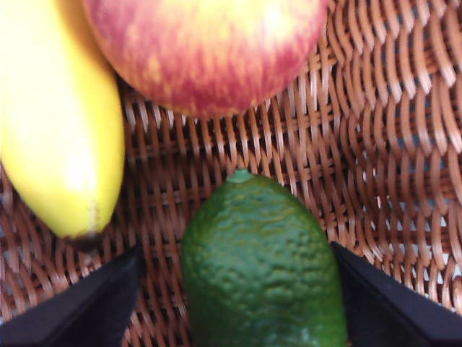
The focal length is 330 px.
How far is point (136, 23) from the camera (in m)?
0.080
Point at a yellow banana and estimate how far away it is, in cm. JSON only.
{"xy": [58, 130], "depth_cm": 9.9}
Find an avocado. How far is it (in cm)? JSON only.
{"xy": [260, 268], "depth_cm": 9.2}
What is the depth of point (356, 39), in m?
0.130
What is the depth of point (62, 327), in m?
0.075
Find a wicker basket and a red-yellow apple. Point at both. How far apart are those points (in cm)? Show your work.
Wicker basket: pixel (404, 144), depth: about 11.9 cm
Red-yellow apple: pixel (210, 50), depth: about 8.1 cm
Gap in the image plane: about 7.0 cm
Depth gap = 11.9 - 8.1 = 3.8 cm
Distance = sqrt(gap in the image plane^2 + depth gap^2) = sqrt(7.0^2 + 3.8^2) = 8.0 cm
